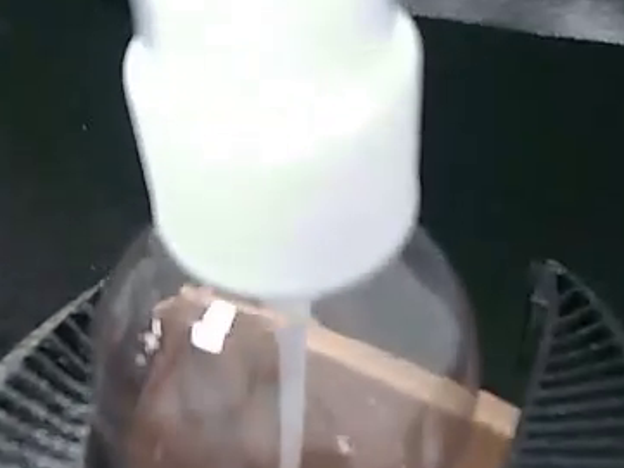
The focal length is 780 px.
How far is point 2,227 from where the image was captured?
8.40 inches

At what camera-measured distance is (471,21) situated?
0.890ft

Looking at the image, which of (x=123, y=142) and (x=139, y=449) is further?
(x=123, y=142)

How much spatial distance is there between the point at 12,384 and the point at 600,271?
154 mm

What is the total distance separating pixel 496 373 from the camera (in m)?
0.18

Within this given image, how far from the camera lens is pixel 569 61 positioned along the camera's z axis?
0.26 m

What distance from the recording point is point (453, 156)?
0.770 ft

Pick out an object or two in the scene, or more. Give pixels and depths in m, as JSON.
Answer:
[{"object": "capped bottle", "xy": [277, 467], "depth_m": 0.095}]

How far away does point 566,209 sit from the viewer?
0.22m

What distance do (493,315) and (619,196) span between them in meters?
0.06

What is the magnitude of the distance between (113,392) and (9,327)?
101 mm

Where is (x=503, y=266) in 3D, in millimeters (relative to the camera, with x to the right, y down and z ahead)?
(48, 8, 204)

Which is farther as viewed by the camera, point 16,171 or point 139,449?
point 16,171

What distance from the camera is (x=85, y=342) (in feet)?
0.34

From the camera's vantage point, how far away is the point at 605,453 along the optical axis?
9.0 cm

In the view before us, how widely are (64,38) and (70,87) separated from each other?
0.04 meters

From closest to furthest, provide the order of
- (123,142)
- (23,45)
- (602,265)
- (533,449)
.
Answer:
(533,449), (602,265), (123,142), (23,45)

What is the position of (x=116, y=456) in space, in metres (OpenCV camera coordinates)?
(-0.024, 0.028, 0.099)
